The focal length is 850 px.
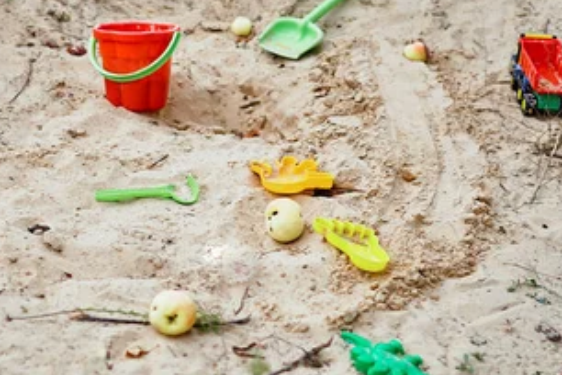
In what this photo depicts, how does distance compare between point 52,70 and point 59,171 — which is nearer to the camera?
point 59,171

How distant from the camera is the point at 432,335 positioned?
2727mm

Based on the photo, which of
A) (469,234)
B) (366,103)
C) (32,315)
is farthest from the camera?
(366,103)

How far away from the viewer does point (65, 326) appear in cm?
253

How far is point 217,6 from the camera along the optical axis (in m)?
4.65

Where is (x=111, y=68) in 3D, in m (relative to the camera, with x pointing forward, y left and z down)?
(3.75, 0.76, -0.53)

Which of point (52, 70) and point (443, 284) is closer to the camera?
point (443, 284)

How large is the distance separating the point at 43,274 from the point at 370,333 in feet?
3.56

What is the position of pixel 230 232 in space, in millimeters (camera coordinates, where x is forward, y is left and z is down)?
(3099, 186, 165)

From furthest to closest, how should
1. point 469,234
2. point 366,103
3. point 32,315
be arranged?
1. point 366,103
2. point 469,234
3. point 32,315

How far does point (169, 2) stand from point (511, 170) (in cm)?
210

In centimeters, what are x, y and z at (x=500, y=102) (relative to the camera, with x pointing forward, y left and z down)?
(401, -99, -39)

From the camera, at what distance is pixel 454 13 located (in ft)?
15.1

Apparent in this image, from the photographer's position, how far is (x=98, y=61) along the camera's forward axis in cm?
391

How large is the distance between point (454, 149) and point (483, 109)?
15.4 inches

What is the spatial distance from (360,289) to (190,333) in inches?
24.7

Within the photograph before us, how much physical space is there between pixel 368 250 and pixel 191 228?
64 cm

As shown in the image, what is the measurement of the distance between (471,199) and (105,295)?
58.1 inches

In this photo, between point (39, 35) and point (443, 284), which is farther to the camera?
point (39, 35)

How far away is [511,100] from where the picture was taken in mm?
4035

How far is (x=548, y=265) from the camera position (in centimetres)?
310

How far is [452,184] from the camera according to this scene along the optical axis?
3432 millimetres

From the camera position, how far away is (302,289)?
287cm
